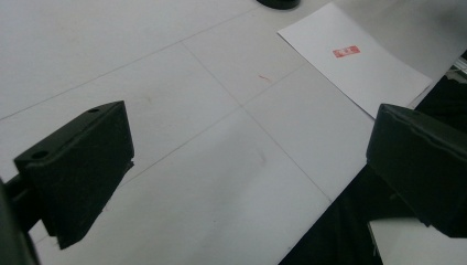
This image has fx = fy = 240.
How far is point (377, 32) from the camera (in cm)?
29.2
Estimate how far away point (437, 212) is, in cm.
6.4
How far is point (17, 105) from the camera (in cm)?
17.4
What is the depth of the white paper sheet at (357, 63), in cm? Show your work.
Real size ≈ 14.7 cm
Edge pixels: (301, 19), (408, 103)
Apparent size = √((408 - 301)² + (103 - 19)²) = 136 px
Distance from the camera = focal length × real size / apparent size = 240 × 14.7 / 136 = 25.9 cm
